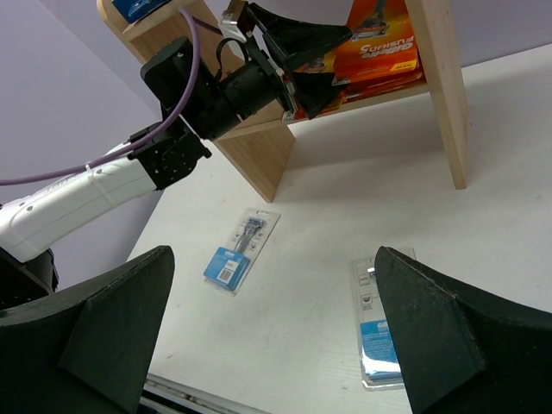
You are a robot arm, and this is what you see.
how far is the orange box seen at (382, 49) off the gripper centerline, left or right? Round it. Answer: right 13 cm
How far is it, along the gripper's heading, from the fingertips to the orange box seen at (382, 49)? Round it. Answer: 32 cm
